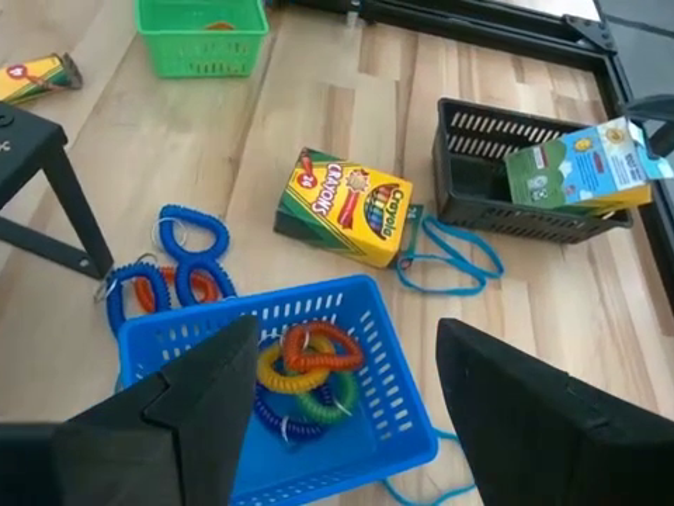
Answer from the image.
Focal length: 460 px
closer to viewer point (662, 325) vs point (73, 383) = Point (73, 383).
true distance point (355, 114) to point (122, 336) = 31.2 cm.
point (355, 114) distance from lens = 45.3 cm.
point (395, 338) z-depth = 27.1 cm.
